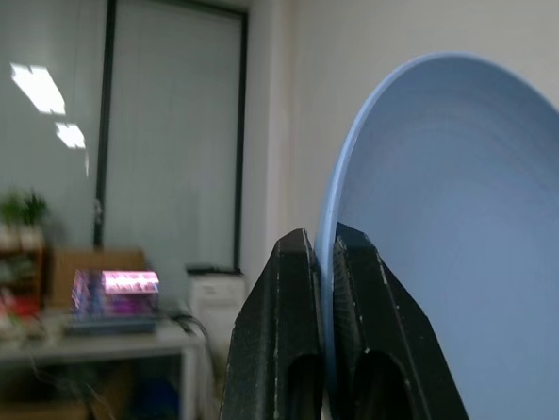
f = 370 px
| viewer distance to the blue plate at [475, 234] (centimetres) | 15 |
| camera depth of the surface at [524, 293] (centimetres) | 15 |
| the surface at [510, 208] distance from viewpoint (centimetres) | 16 |
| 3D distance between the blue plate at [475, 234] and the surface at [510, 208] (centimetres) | 3 |
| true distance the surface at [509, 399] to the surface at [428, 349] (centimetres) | 11 |
